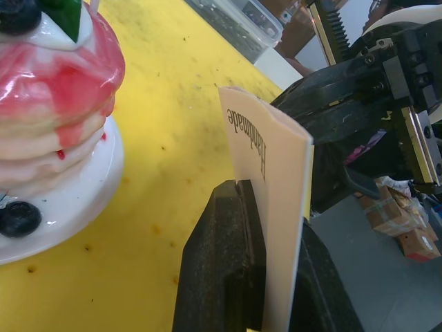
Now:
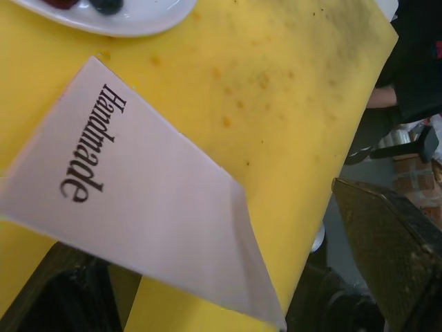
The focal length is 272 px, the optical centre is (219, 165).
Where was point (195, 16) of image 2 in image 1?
[126, 180]
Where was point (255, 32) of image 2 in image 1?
[188, 169]
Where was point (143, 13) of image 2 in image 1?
[68, 212]
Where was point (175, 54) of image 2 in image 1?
[111, 229]
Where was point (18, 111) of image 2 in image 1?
out of view
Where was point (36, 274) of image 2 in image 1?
on the gripper
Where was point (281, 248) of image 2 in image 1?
out of view
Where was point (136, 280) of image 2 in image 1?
on the gripper
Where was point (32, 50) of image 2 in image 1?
out of view
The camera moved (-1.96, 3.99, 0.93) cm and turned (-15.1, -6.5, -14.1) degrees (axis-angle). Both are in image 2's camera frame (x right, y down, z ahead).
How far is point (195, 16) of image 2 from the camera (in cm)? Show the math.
In image 1: (126, 180)
Lens distortion: small
Corrected for the turn = (126, 180) rotated by (15.1, 6.5, 14.1) degrees = (165, 89)
Disparity in y = 89 - 16 = 73 px
Pixels from centre = 89 - 165 = -76 px
Depth = (focal length * move down - pixels from centre * move ahead) / disparity = (272 * 3.99 - (-76) * 0.93) / 73 = (1085.28 - (-70.68)) / 73 = 1155.96 / 73 = 15.8 cm
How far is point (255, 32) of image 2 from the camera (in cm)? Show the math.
In image 1: (188, 169)
Lens distortion: small
Corrected for the turn = (188, 169) rotated by (15.1, 6.5, 14.1) degrees = (227, 93)
Disparity in y = 93 - 32 = 61 px
Pixels from centre = 93 - 165 = -72 px
Depth = (focal length * move down - pixels from centre * move ahead) / disparity = (272 * 3.99 - (-72) * 0.93) / 61 = (1085.28 - (-66.96)) / 61 = 1152.24 / 61 = 18.9 cm
